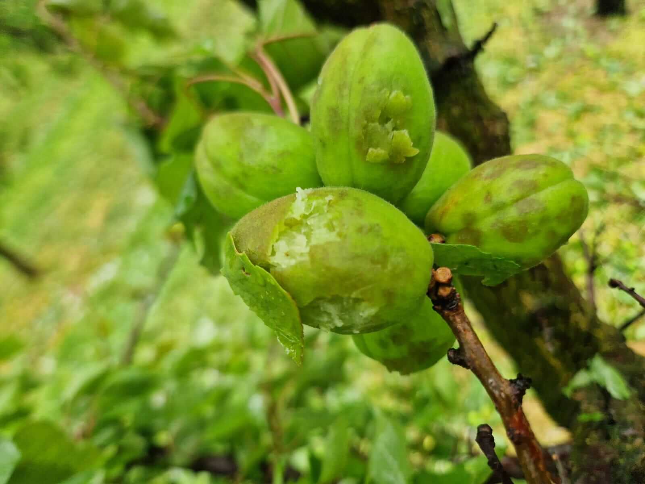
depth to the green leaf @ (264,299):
5.3 inches
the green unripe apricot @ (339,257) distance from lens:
5.2 inches
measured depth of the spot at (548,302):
7.7 inches
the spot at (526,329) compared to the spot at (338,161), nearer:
the spot at (338,161)
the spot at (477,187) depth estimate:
6.0 inches
